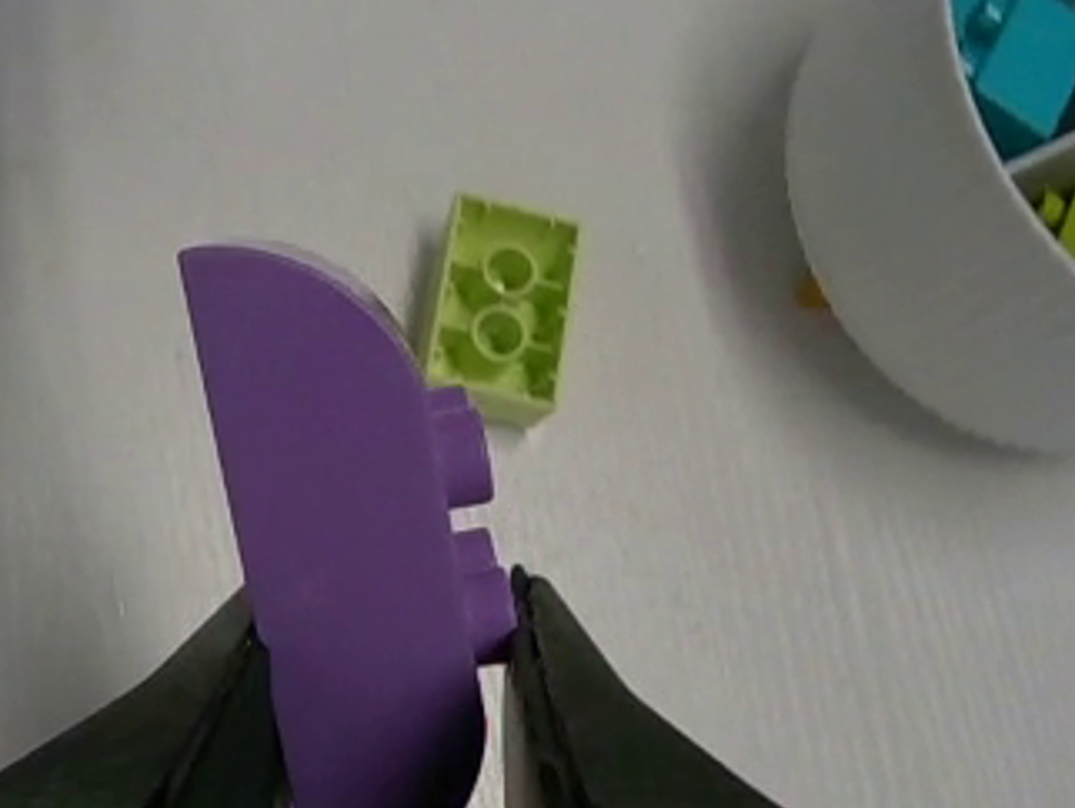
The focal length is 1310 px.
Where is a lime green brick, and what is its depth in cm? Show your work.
Position in the image: (505, 288)
Endpoints: (435, 298), (565, 328)
Apparent span = sqrt((565 - 435)^2 + (328 - 298)^2) = 133 px
Physical span: about 3.2 cm
Depth = focal length * physical span / apparent span = 1310 * 3.2 / 133 = 31.5 cm
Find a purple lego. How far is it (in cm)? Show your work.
Position in the image: (348, 459)
Endpoints: (245, 583), (487, 532)
Apparent span = sqrt((487 - 245)^2 + (583 - 532)^2) = 247 px
Physical span: about 2.3 cm
Depth = focal length * physical span / apparent span = 1310 * 2.3 / 247 = 12.2 cm
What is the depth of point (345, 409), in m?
0.116
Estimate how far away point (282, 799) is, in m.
0.127
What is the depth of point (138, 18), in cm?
32.2
